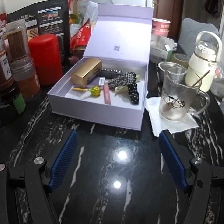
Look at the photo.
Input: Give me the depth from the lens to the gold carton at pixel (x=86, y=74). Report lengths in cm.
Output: 38.7 centimeters
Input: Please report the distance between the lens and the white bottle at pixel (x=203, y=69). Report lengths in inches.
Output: 14.5 inches
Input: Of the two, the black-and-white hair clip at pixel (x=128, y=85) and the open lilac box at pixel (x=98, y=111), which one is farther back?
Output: the black-and-white hair clip
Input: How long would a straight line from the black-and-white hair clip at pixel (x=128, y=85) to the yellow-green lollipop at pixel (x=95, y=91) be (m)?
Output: 0.092 meters
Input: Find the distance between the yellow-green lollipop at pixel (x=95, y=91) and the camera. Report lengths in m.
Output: 0.383 meters
